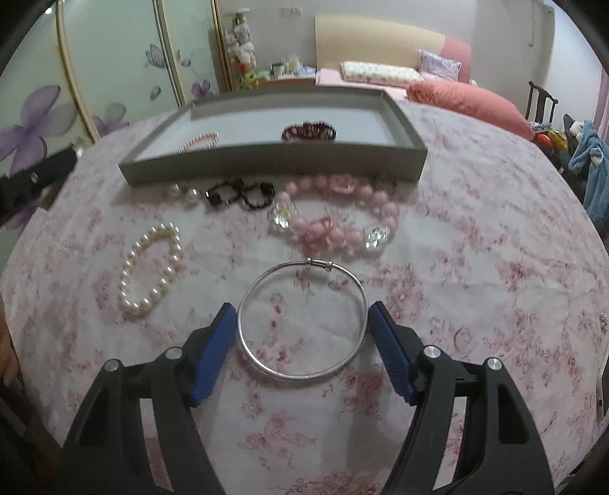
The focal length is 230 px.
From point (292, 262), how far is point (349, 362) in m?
0.069

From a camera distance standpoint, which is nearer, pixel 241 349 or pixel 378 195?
pixel 241 349

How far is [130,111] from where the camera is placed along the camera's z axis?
83.8cm

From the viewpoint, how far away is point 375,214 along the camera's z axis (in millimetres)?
170

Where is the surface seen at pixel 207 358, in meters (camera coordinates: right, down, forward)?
(-0.037, 0.042, 0.077)

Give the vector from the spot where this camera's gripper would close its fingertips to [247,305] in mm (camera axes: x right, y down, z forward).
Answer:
(-34, -3, 2)

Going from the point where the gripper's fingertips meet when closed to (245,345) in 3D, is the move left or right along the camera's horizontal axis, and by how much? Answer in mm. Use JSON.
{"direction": "left", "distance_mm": 32}

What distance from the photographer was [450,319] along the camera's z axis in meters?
0.116

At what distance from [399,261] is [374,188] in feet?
0.236

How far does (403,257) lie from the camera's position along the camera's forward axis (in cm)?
14.5

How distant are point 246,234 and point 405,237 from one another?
0.113 metres

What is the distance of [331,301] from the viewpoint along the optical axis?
5.15 inches

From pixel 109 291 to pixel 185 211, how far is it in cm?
9.8

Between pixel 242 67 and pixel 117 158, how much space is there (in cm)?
194.5

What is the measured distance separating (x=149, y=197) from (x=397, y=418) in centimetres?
28.0

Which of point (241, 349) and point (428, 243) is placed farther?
point (428, 243)

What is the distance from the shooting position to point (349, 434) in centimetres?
8.5

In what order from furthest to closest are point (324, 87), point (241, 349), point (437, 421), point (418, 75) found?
point (418, 75) > point (324, 87) > point (241, 349) > point (437, 421)

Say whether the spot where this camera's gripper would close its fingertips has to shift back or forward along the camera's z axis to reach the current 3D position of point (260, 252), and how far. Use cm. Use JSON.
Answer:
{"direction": "forward", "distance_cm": 2.5}

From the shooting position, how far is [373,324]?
0.109 meters

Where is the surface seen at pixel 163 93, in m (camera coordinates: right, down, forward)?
(-0.899, -0.994, 1.054)

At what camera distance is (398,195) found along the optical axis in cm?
18.3

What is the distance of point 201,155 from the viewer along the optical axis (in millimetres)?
188

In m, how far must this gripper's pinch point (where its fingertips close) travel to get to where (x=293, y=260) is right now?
0.036

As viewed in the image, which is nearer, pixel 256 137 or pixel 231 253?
pixel 231 253

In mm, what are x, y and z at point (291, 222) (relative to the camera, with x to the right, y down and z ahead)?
(-9, -18, 164)

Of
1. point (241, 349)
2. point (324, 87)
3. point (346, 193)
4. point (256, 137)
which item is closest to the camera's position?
point (241, 349)
